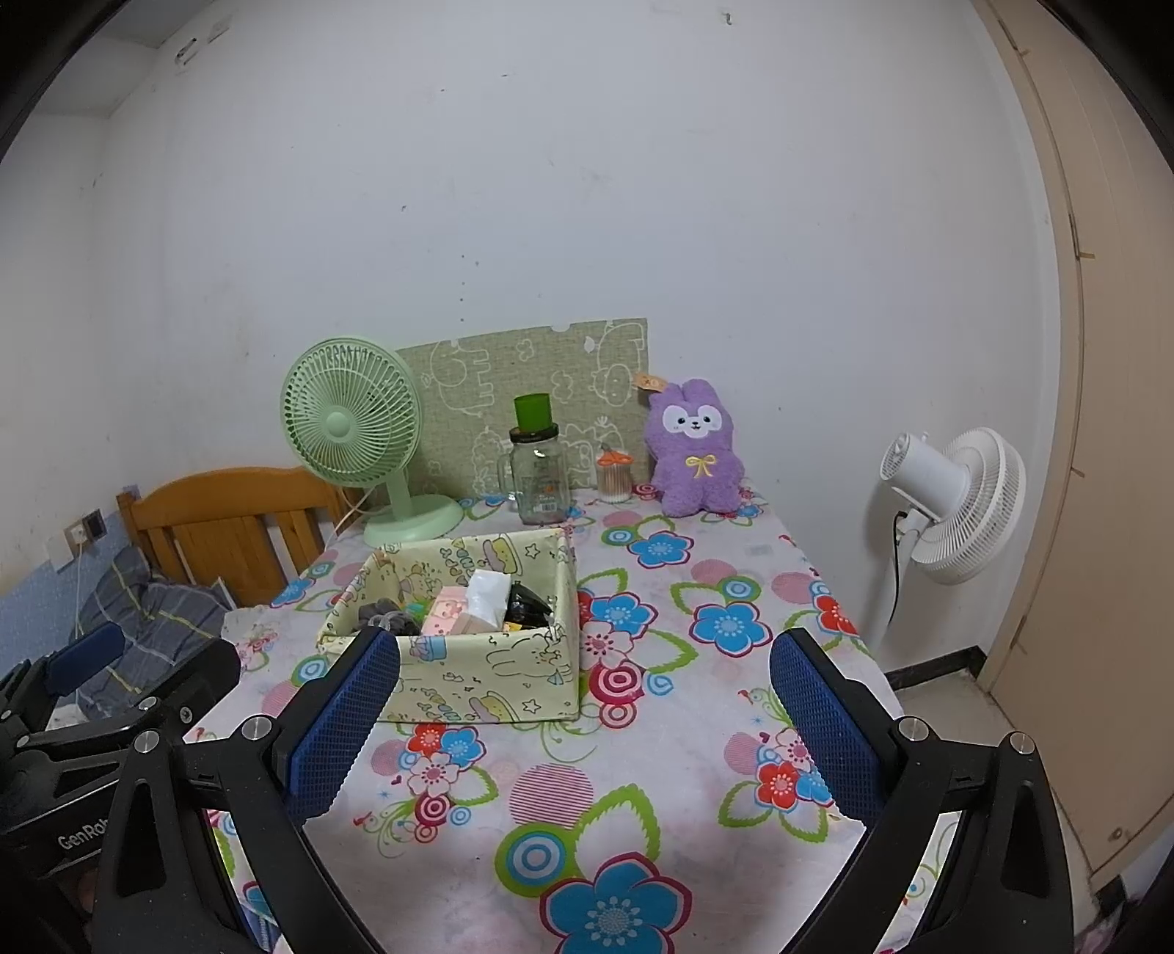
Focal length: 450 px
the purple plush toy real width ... 12.0 centimetres
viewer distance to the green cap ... 60.9 centimetres
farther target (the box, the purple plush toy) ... the purple plush toy
